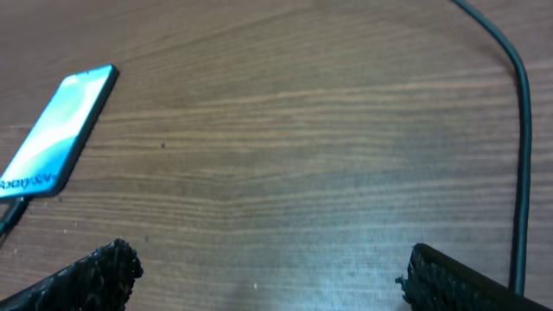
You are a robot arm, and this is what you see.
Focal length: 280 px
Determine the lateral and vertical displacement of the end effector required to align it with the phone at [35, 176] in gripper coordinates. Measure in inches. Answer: Left by 8.2 inches / down by 1.9 inches.
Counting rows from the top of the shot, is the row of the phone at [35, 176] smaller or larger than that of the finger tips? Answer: Smaller.
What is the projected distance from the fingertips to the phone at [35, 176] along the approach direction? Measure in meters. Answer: 0.139 meters.
